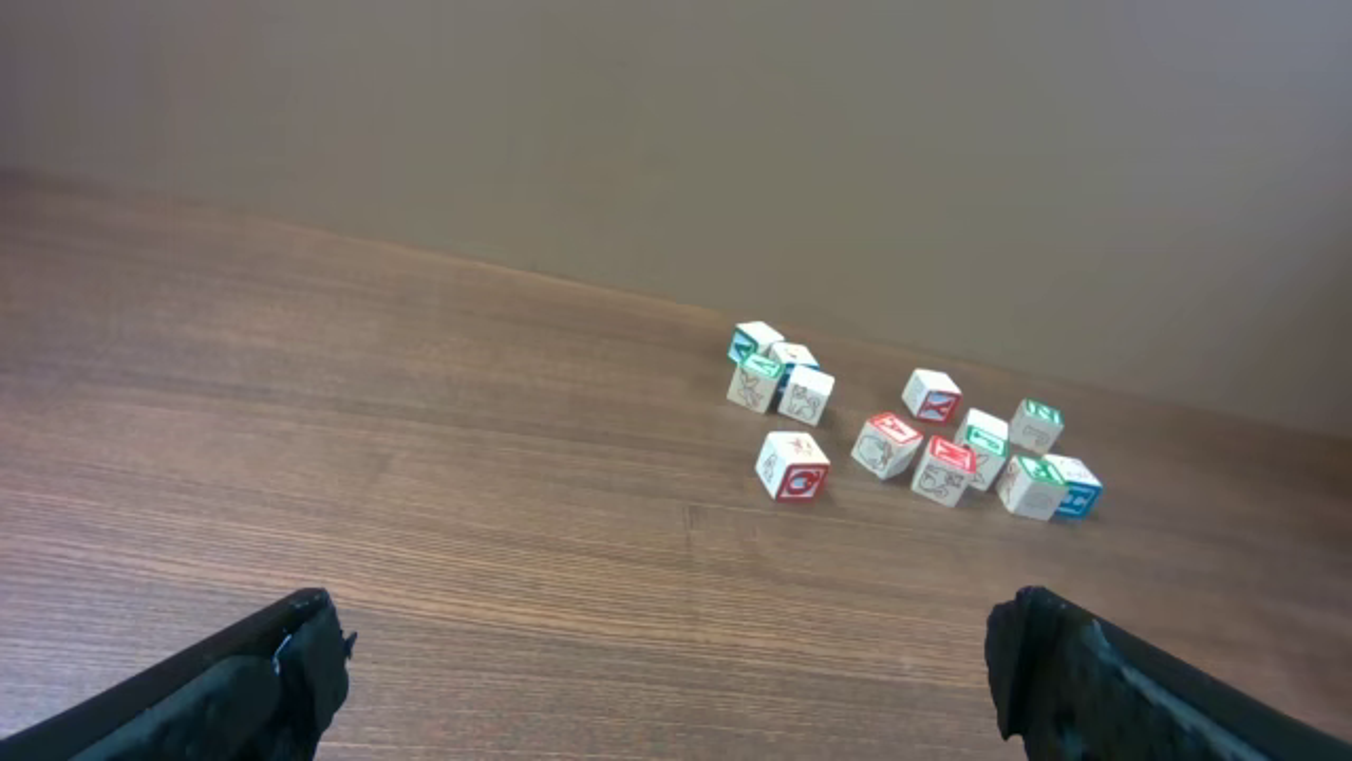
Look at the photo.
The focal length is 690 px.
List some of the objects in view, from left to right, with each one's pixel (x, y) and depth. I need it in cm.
white letter block: [755, 381]; 49.2 cm
white letter block: [757, 337]; 54.1 cm
white letter block: [791, 466]; 40.6 cm
white letter block: [791, 356]; 52.9 cm
white letter block: [805, 396]; 49.2 cm
white letter block: [886, 444]; 45.8 cm
white letter block: [928, 394]; 54.1 cm
white letter block: [945, 468]; 44.7 cm
white letter block: [983, 434]; 49.5 cm
white letter block: [1029, 487]; 45.7 cm
white letter block: [1036, 425]; 54.3 cm
white letter block: [1084, 489]; 46.6 cm

